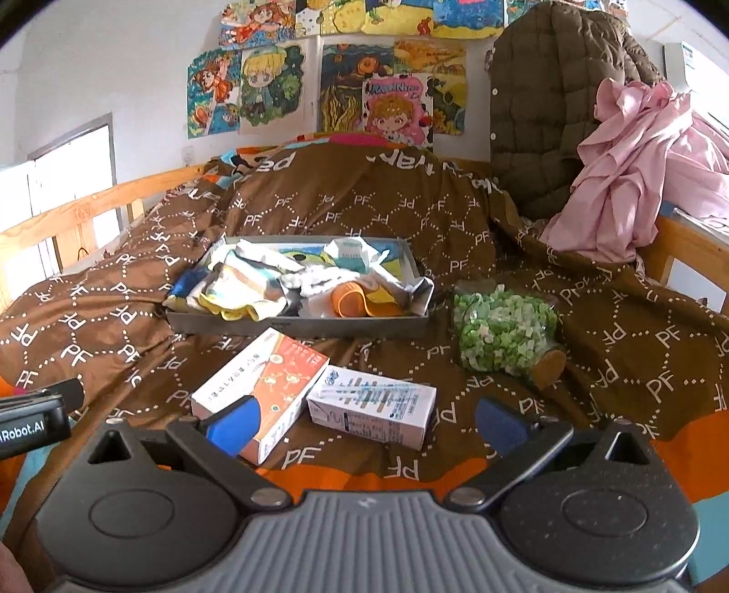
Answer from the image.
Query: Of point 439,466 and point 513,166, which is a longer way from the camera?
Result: Point 513,166.
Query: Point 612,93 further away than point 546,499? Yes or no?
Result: Yes.
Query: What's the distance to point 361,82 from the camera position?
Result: ~997 millimeters.
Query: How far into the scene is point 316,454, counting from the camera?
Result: ~285 millimeters.
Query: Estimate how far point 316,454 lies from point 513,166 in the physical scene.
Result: ~817 millimeters.
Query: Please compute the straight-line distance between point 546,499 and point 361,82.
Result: ~1288 millimeters.
